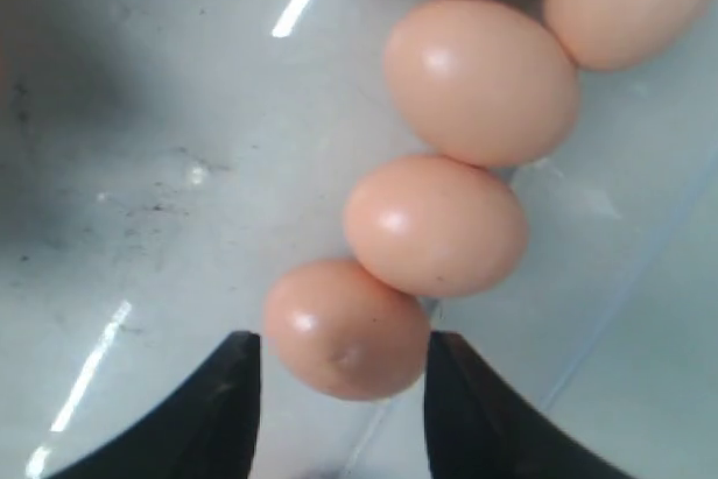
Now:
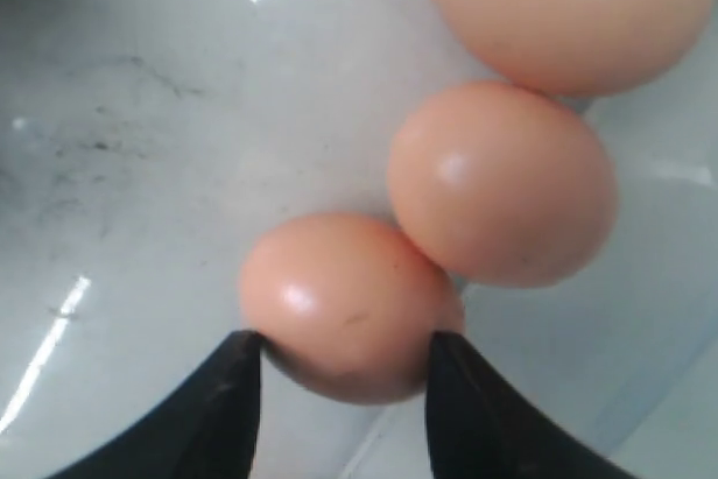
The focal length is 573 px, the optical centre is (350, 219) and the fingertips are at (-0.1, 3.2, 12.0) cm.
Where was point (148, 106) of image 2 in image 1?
[191, 179]
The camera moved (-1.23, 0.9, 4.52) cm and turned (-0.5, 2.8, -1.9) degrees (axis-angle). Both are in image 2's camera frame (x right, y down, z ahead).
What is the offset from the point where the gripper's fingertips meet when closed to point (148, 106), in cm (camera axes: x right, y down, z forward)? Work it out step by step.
In image 1: (191, 179)
Lens distortion: small
With the camera's turn undone = (191, 179) rotated by (0.5, -2.8, 1.9) degrees = (162, 168)
Parallax in y = 168 - 106 = 62 px
Pixels from centre = 168 - 219 = -51 px
Depth = (focal length * move down - pixels from centre * move ahead) / parallax = (573 * 0.9 - (-51) * 4.52) / 62 = (515.7 - (-230.52)) / 62 = 746.22 / 62 = 12.0 cm
Right of the camera = (x - centre x) * depth / focal length = (148 - 350) * 12.0 / 573 = -4.2 cm
Down from the camera = (y - centre y) * depth / focal length = (106 - 219) * 12.0 / 573 = -2.4 cm
From the fingertips = (right, down, depth) - fingertips = (-4.2, -2.4, 12.0) - (-0.1, 3.2, 12.0) = (-4.1, -5.6, 0.0) cm
Between the fingers? no
